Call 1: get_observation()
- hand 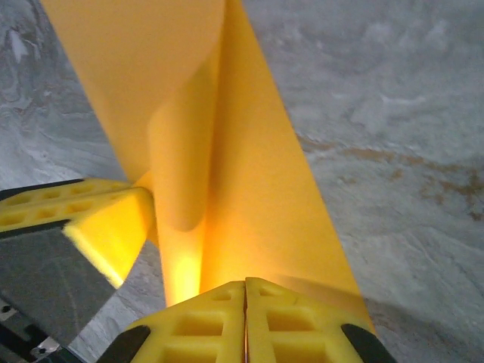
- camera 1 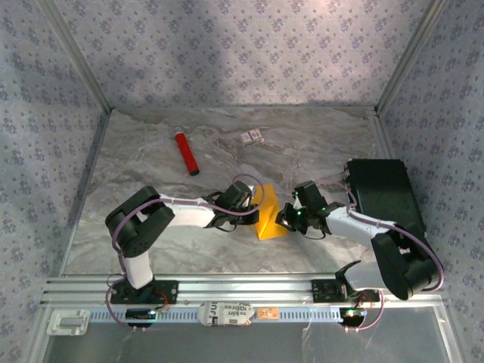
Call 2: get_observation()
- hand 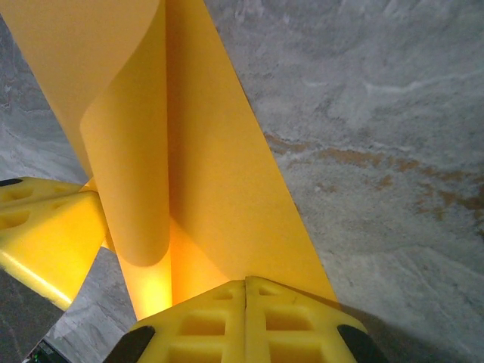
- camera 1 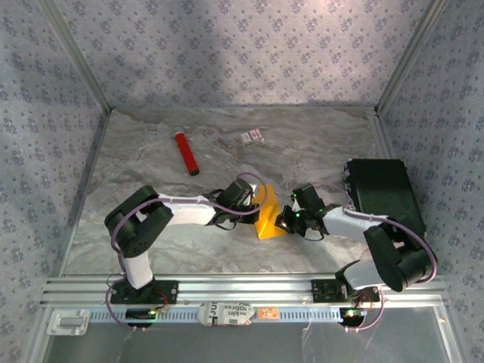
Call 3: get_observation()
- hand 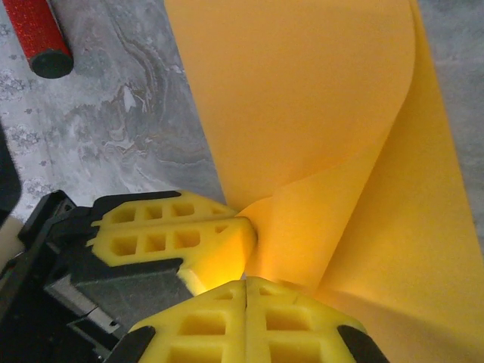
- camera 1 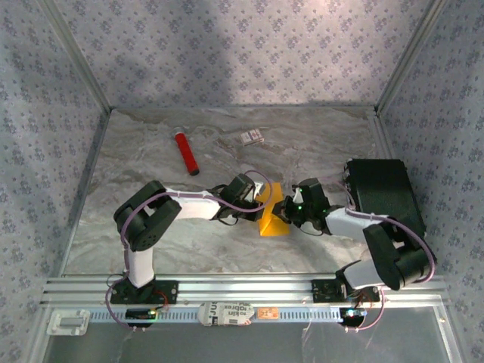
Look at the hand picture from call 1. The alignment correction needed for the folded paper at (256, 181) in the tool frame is 0 cm to the right and 3 cm up.
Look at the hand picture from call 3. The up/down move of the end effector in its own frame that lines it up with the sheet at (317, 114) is 5 cm up.
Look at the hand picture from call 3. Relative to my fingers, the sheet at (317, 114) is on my right.
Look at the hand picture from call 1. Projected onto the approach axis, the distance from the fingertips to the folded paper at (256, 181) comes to 2 cm.
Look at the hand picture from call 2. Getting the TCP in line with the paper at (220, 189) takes 1 cm to the left and 3 cm up.
